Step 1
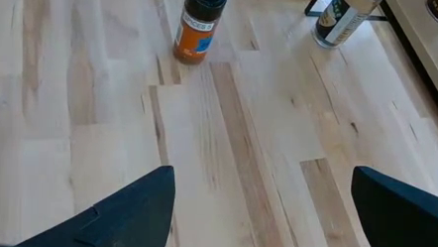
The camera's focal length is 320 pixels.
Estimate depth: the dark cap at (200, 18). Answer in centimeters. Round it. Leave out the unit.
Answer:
36
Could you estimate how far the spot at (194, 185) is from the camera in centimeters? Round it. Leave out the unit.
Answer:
36
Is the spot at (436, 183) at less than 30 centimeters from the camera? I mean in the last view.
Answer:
nope
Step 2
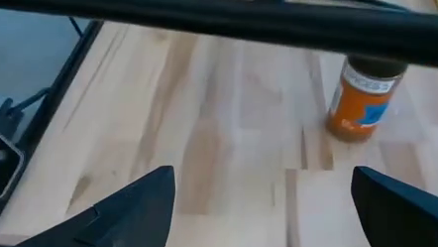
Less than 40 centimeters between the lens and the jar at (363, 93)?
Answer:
yep
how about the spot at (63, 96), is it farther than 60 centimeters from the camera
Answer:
nope
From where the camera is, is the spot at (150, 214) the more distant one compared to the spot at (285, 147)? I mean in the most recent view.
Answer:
nope
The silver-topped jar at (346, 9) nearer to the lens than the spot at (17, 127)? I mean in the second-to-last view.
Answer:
nope
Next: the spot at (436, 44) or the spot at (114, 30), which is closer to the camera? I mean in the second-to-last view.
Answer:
spot at (436, 44)
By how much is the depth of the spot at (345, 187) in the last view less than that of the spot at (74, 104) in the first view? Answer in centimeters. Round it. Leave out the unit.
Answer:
10
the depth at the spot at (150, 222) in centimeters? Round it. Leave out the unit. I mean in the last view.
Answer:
8
